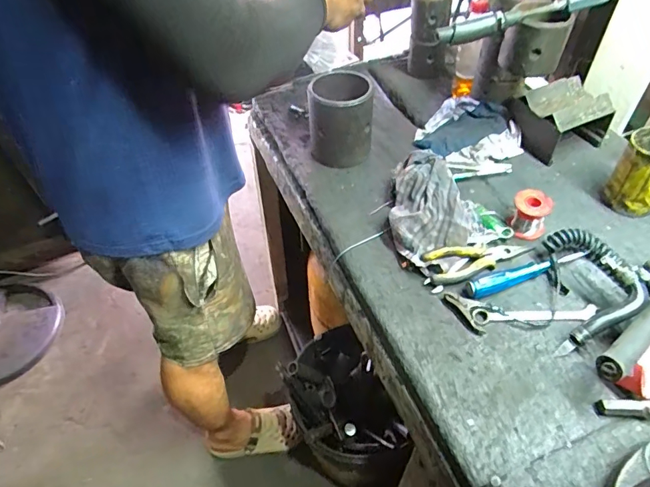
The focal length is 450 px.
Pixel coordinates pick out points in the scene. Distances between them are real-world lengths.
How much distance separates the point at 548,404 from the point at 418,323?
0.566 feet

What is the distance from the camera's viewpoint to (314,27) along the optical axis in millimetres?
601

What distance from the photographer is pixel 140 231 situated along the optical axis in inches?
27.34

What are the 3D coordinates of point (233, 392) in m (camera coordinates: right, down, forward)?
(-0.295, 0.481, 1.458)

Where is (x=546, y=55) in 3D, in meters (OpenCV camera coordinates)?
(0.332, -0.282, 0.677)

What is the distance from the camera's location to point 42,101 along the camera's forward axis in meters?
0.74

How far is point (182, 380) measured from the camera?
3.188 feet

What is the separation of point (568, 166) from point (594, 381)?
40.5 cm

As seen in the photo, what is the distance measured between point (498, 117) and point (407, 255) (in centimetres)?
36.9

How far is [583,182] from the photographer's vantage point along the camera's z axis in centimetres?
75.8

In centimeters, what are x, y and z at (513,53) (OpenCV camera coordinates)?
(29.1, -29.4, 70.0)

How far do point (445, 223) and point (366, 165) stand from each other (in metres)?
0.22

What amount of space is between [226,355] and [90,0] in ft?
3.90

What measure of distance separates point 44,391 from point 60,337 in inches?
7.10

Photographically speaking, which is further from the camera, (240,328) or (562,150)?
(240,328)

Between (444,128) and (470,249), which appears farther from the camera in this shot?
(444,128)

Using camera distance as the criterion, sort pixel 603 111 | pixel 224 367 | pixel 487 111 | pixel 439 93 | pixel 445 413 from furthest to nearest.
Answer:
pixel 224 367
pixel 439 93
pixel 487 111
pixel 603 111
pixel 445 413

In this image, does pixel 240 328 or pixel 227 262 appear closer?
pixel 227 262

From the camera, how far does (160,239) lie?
2.281ft

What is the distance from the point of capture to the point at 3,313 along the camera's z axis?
1649 mm

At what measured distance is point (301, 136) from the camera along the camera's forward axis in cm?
93.0

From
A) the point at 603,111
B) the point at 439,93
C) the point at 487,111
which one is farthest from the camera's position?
the point at 439,93

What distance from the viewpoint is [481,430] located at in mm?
496
